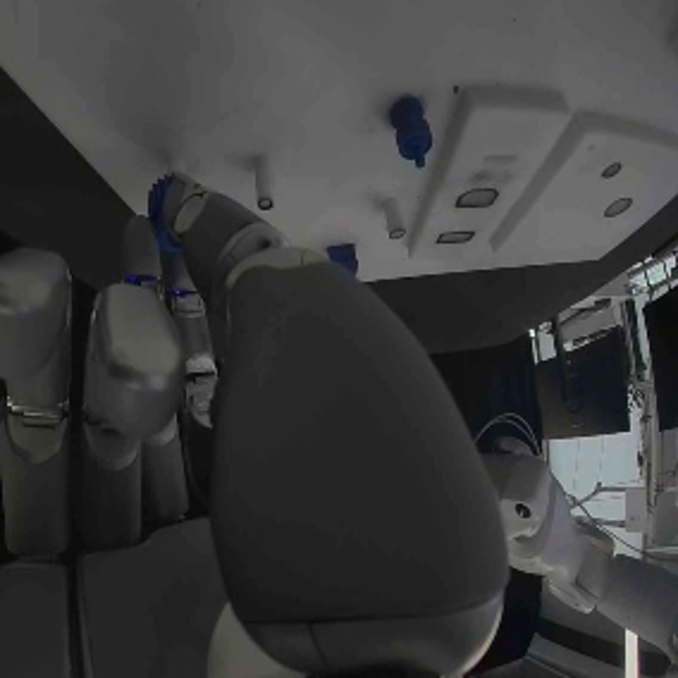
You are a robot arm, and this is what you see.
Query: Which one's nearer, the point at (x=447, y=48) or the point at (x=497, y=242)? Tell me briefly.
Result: Looks like the point at (x=447, y=48).
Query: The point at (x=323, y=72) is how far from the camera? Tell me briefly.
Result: Around 0.099 m.
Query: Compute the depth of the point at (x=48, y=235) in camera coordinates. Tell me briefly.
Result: Depth: 0.140 m.
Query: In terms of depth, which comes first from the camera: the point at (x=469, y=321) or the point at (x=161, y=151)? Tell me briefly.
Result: The point at (x=161, y=151) is nearer.
